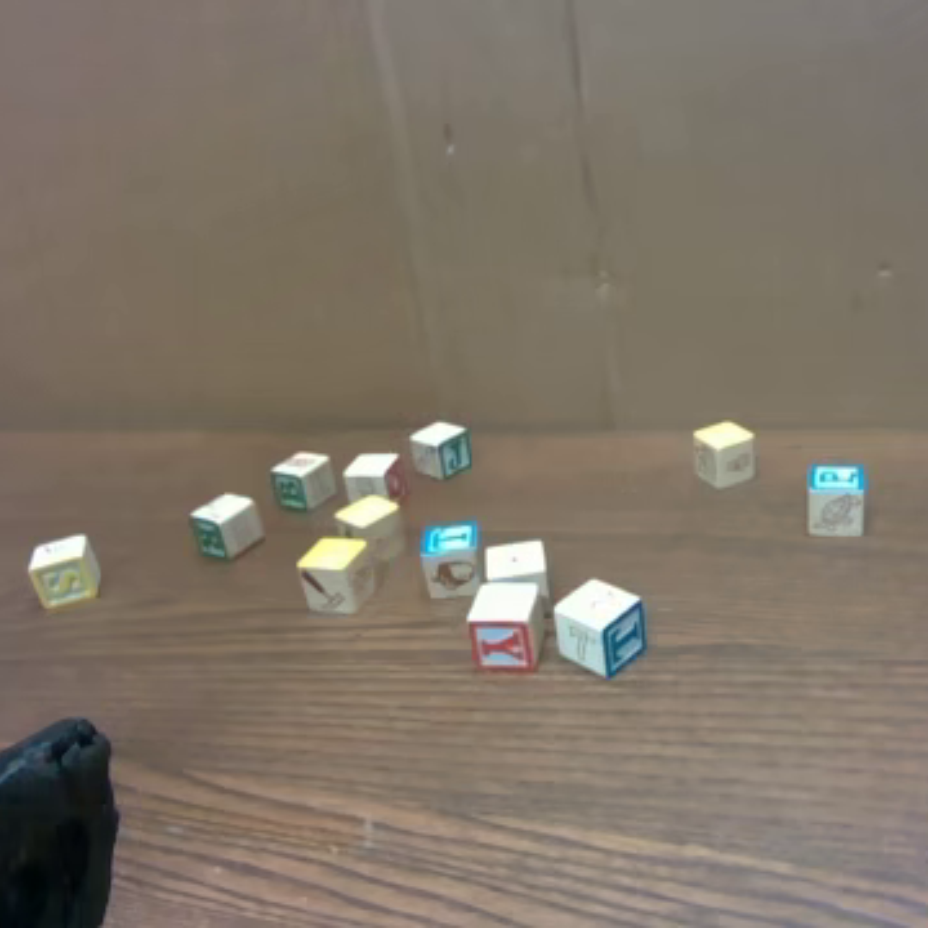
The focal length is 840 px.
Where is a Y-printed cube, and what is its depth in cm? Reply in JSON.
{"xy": [601, 609], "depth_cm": 38.7}
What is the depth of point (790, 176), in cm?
54.0
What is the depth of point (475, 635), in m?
0.398
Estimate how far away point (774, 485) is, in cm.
53.7
